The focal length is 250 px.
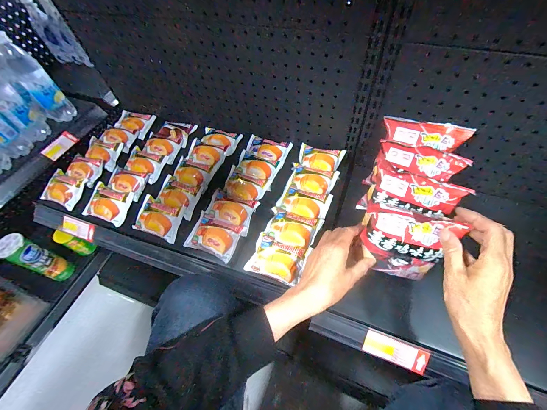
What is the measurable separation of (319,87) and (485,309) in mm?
433

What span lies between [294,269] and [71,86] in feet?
2.54

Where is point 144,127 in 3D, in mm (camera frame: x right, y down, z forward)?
(-350, -212, 691)

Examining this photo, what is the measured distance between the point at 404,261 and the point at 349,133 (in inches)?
11.57

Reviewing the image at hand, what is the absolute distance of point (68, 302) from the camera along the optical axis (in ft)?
2.58

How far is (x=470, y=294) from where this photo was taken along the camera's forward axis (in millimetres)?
290

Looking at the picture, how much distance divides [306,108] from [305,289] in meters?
0.37

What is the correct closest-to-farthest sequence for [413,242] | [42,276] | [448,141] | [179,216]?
[413,242] < [448,141] < [179,216] < [42,276]

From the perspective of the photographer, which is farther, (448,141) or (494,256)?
(448,141)

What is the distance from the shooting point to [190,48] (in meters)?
0.53

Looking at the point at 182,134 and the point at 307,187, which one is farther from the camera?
the point at 182,134

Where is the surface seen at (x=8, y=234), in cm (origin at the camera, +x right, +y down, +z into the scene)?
(-67.8, 7.5, 65.0)

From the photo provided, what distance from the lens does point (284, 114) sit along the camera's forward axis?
22.55 inches

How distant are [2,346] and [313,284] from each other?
0.88 m

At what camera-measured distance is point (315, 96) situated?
20.15 inches

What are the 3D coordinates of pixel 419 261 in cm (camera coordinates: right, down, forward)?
(21.1, 8.3, 36.8)

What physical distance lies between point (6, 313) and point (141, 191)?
0.54m

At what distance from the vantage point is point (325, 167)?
1.842 ft

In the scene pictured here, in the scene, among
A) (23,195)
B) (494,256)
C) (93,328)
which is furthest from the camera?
(93,328)

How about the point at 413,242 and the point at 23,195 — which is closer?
the point at 413,242

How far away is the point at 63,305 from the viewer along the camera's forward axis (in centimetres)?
77.5

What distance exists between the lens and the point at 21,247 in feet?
2.16

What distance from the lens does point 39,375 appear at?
0.74 metres
